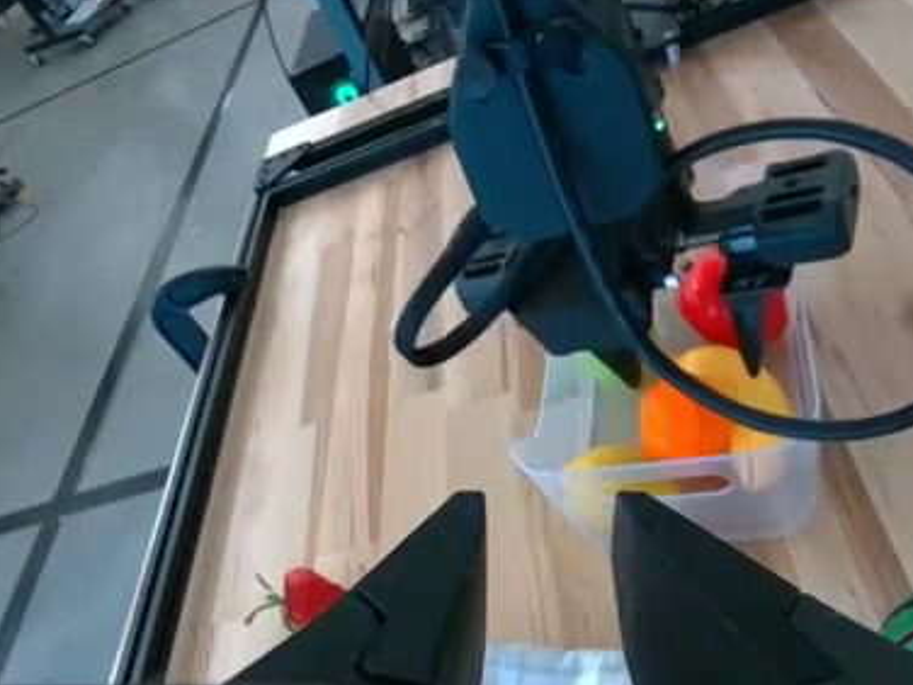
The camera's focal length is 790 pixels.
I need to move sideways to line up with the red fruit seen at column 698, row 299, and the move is ten centimetres to the right.
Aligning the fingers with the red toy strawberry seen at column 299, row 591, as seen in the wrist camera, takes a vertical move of twenty centimetres down.
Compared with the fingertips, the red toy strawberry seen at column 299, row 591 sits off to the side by twelve centimetres to the left.
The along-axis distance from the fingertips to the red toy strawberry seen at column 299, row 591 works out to twenty-eight centimetres.
